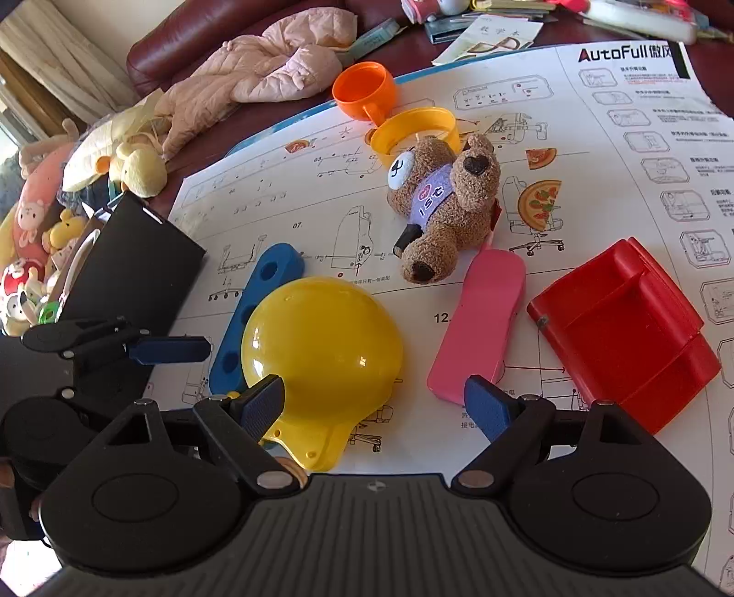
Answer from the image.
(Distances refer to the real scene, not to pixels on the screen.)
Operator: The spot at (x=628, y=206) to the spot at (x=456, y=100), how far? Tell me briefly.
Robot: Approximately 22.0 cm.
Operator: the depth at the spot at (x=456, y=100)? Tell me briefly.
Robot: Depth: 32.1 cm.
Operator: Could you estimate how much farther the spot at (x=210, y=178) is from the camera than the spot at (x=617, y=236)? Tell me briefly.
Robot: That's about 28.3 cm.
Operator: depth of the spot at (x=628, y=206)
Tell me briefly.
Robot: The camera is 18.7 cm from the spot at (x=628, y=206).
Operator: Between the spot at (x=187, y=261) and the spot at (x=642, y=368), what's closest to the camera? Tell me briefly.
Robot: Pretty sure it's the spot at (x=642, y=368).
